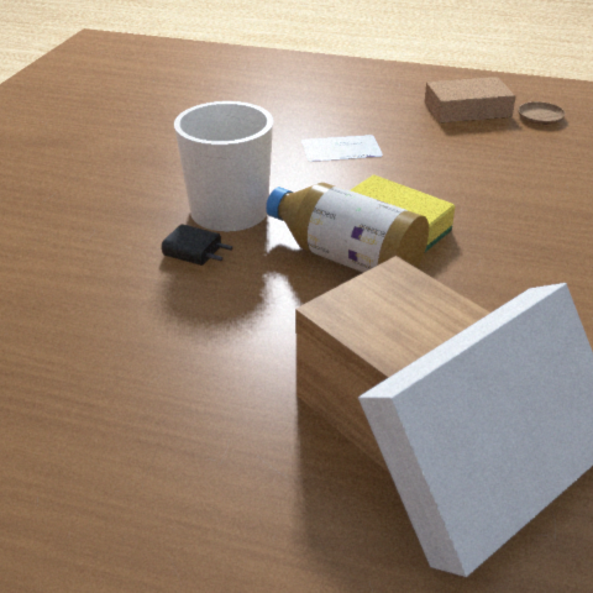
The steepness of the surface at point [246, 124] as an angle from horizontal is 86 degrees.
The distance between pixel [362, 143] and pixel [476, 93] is 16.7cm.
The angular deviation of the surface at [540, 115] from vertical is 85 degrees.
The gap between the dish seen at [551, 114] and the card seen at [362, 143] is 18.9cm.
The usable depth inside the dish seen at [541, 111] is 0.7cm.
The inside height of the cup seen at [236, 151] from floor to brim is 9.3cm.
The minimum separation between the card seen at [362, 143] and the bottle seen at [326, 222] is 13.6cm.
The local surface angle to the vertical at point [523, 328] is 37 degrees.
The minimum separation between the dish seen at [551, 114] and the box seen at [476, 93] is 0.6cm.
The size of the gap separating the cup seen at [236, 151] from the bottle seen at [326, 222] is 1.8cm.
